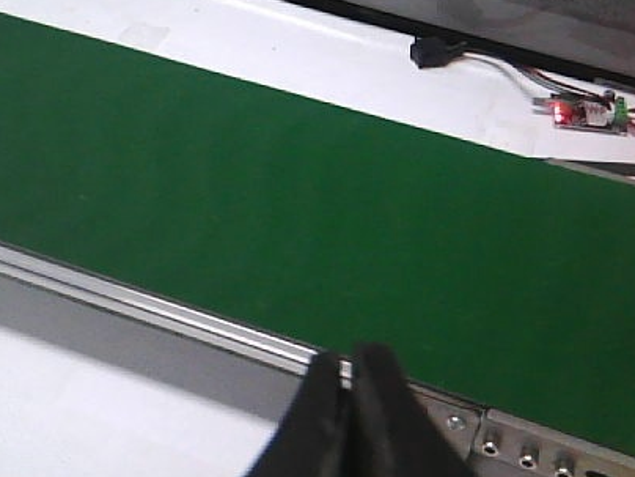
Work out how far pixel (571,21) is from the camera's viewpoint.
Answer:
Approx. 53.0 centimetres
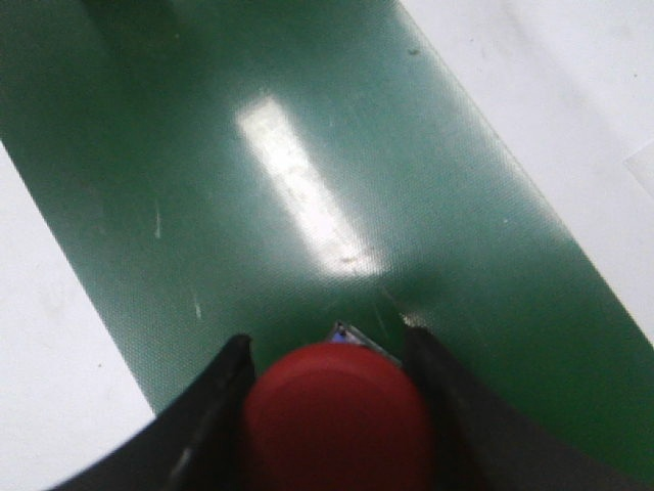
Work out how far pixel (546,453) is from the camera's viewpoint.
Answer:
Approx. 6.7 centimetres
